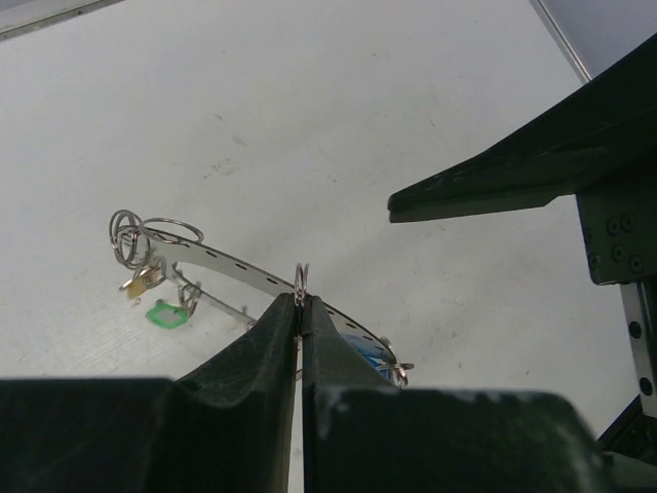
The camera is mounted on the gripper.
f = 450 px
Prompt: So how far away from us is point x=308, y=162 in this picture?
(A) 10.9 cm (B) 23.0 cm (C) 48.8 cm
Response: C

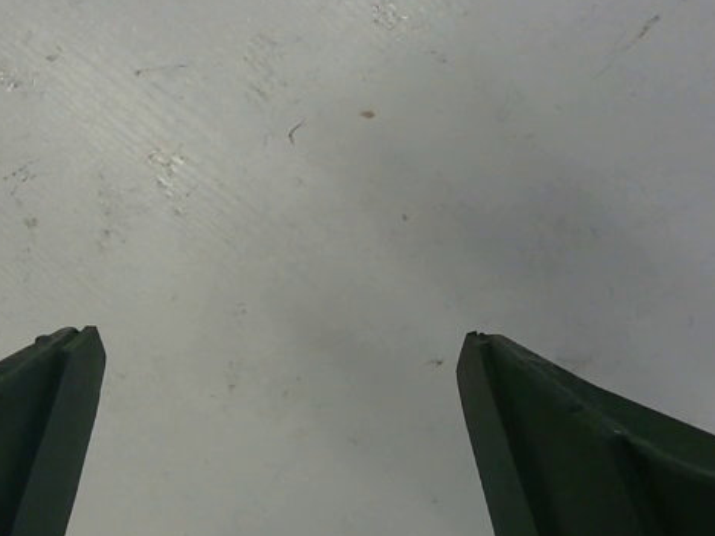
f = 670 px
Prompt: So how far away from us is point x=161, y=77 in this picture?
(A) 47.7 cm (B) 25.2 cm
Response: B

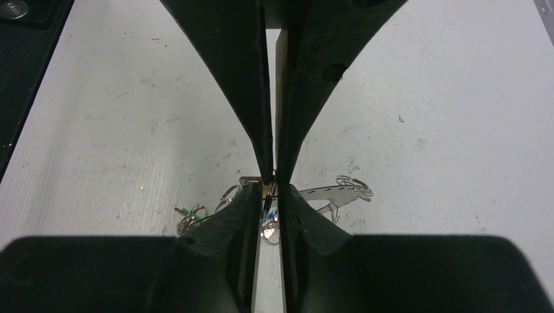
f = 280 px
Prompt: So how far away from us is point x=316, y=176 in this picture?
(A) 14.4 cm (B) 66.8 cm (C) 31.0 cm
Response: C

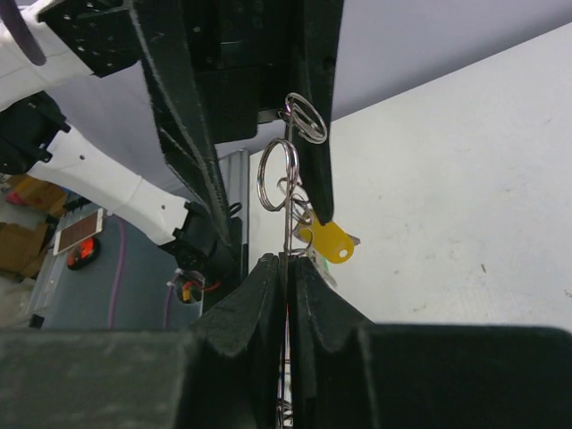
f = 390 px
Prompt: So how far away from us is point x=506, y=43 in this picture?
(A) 116.1 cm (B) 68.8 cm
Response: B

